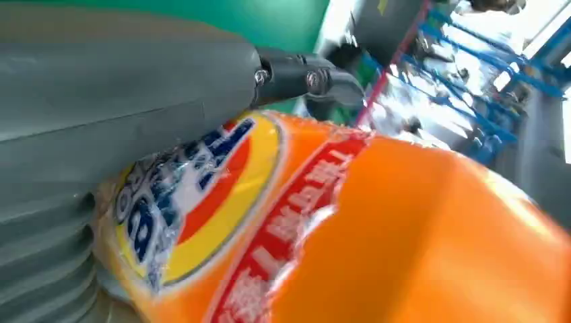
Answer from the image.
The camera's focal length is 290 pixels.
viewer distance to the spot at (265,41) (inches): 23
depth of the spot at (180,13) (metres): 0.36
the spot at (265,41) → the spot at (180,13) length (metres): 0.25
